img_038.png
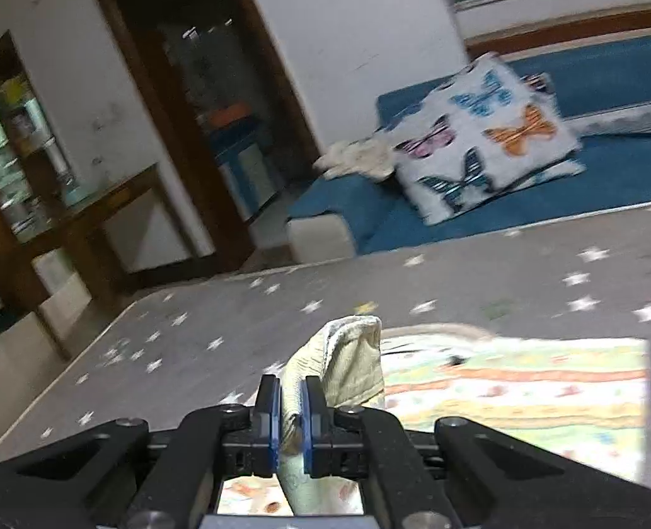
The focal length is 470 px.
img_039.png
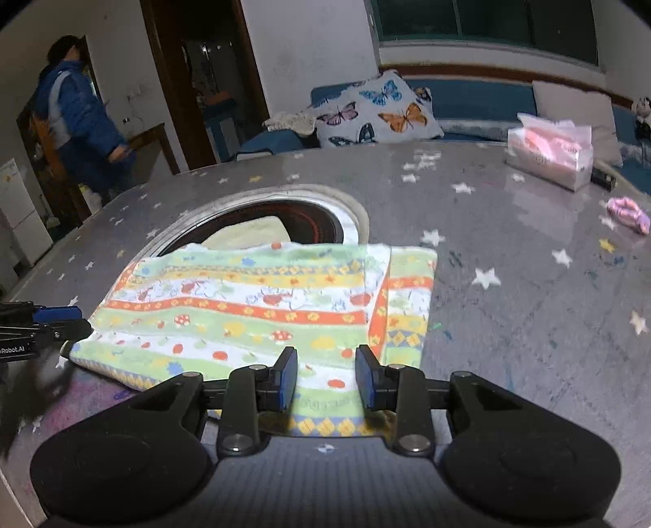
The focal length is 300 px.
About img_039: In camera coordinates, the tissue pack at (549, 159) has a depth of 29 centimetres.
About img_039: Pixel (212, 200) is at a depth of 45 centimetres.
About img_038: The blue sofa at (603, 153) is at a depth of 141 centimetres.
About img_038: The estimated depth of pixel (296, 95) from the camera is 208 centimetres.
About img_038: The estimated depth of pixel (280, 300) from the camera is 66 centimetres.
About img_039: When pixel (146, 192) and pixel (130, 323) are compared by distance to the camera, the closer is pixel (130, 323).
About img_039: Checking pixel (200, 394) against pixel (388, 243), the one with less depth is pixel (200, 394).
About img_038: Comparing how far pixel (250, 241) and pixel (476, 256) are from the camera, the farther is pixel (250, 241).
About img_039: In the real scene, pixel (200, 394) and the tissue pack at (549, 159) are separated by 44 centimetres, point to point.
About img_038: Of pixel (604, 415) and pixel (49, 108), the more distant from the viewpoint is pixel (49, 108).
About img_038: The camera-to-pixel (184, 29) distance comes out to 360 centimetres.
